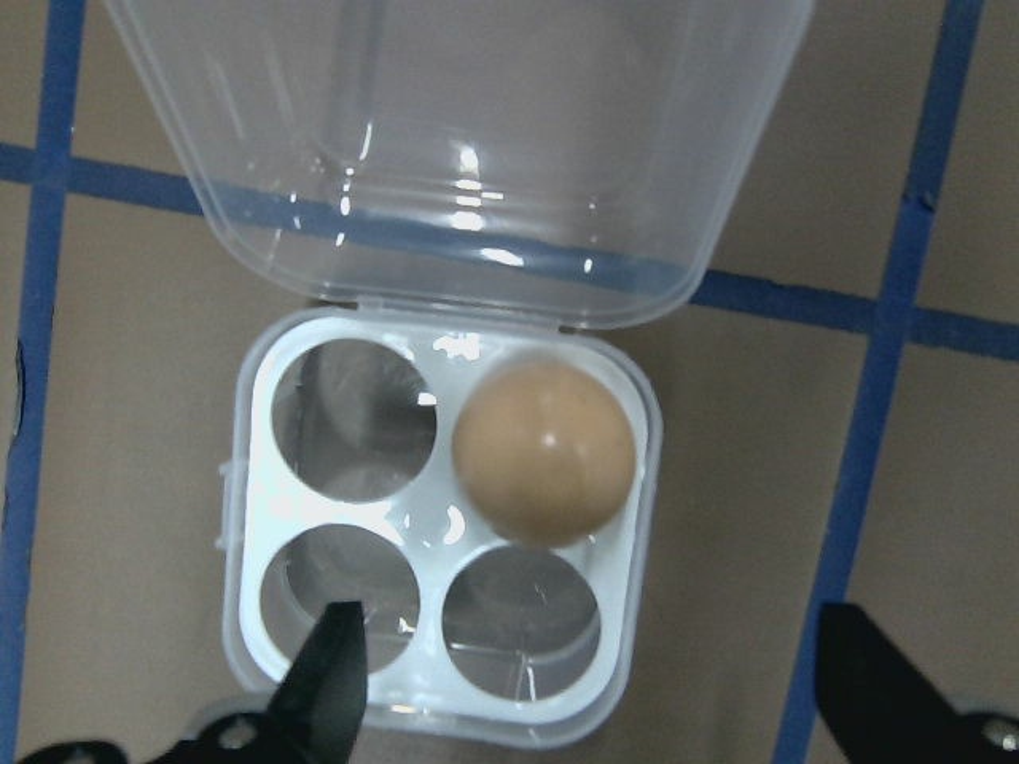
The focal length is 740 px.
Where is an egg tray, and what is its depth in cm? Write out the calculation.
Position in the image: (511, 659)
Endpoints: (225, 493), (646, 553)
Size in pixels = √((646 - 225)² + (553 - 493)²) = 425 px
Physical size ≈ 11.3 cm
Distance = focal length × physical size / size in pixels = 740 × 11.3 / 425 = 19.7 cm
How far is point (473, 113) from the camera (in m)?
0.199
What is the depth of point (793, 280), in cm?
20.3
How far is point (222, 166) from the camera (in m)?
0.203
